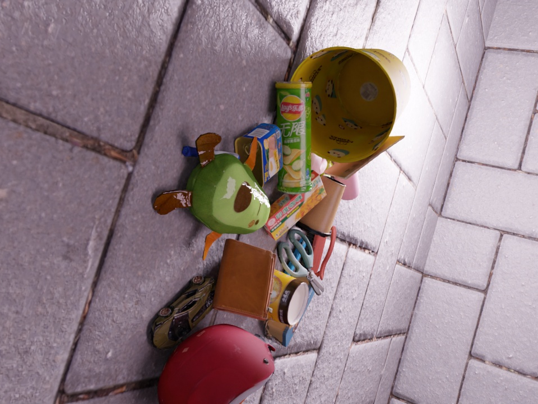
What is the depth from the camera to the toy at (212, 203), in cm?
86.1
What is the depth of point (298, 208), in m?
1.087
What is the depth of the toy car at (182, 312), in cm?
88.1
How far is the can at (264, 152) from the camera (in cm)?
96.0
